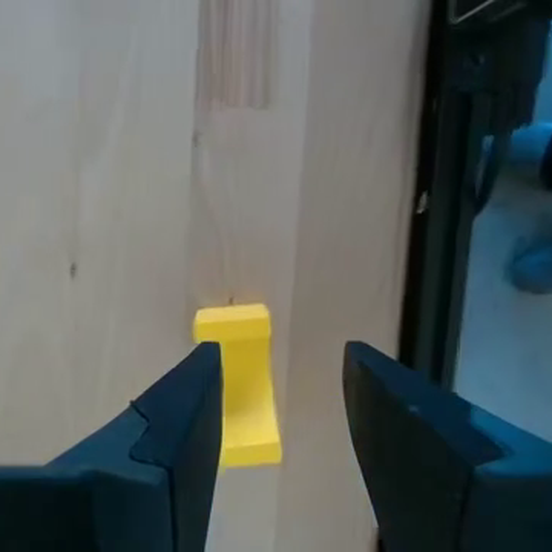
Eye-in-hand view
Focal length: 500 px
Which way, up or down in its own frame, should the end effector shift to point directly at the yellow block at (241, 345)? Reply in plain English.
To aim directly at the yellow block at (241, 345), the end effector must shift, in its own frame, down.
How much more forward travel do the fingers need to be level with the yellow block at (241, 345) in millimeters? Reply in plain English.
Measured along the approach axis, the fingertips are short of the yellow block at (241, 345) by 90 mm.
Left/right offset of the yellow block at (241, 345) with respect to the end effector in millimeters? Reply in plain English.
Laterally, the yellow block at (241, 345) lies away from the gripper tips by 6 mm left.
